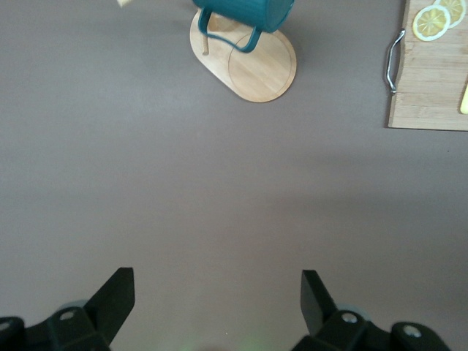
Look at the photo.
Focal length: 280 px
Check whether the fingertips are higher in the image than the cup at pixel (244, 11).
no
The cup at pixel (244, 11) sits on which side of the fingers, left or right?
right
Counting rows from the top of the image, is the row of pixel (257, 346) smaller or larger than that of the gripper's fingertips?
larger
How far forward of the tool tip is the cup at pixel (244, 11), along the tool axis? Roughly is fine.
0.14 m
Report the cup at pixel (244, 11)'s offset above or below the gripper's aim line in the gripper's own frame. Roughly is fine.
up by 0.22 m
